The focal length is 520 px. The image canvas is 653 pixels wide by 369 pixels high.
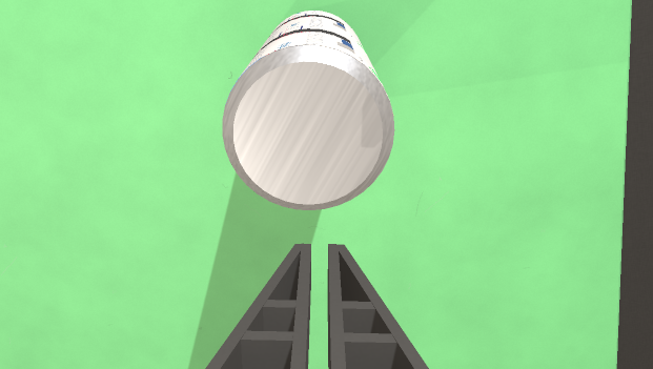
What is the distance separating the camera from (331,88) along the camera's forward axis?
149 millimetres

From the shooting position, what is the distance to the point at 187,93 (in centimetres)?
28.4

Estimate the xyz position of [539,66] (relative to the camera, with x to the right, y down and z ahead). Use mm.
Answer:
(114, -64, 281)

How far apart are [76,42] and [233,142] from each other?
17.1 cm

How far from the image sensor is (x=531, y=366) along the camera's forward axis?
36.1 cm

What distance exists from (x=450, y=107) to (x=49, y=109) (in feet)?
0.741

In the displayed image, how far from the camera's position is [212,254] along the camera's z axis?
0.325m

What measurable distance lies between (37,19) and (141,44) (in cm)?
5.6

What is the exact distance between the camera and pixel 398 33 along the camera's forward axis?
10.75 inches

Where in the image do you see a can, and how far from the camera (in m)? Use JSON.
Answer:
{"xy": [309, 116], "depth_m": 0.152}

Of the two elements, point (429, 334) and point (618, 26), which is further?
point (429, 334)

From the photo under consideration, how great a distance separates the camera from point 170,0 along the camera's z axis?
0.869 ft

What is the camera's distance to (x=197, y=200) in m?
0.310

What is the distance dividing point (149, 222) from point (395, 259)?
15.4cm

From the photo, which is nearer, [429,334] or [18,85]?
[18,85]

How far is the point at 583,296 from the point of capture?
1.113 feet

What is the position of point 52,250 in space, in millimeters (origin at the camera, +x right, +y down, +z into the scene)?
(-174, 42, 323)
